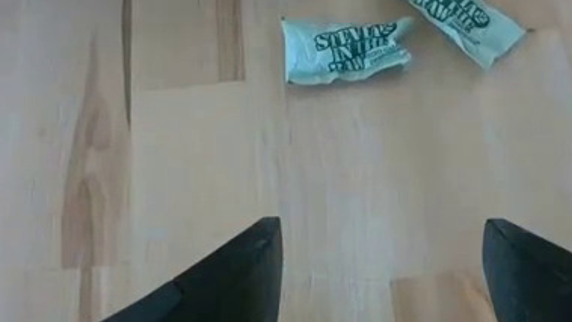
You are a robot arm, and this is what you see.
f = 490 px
Using the camera on the wrist, should the hand be nudged up or down to point right at the pale green-white paper sachet near x=473, y=21? Tell me briefly.
Answer: Up, in its own frame.
Align with the pale green-white paper sachet near x=473, y=21: left or right? Answer in a sentence.
Answer: That's right.
Project the fingertip-to-pale green-white paper sachet near x=473, y=21 vector onto the approach axis: how long is it? A rough figure will do. Tell me briefly.
Answer: 11 cm from the fingertips.
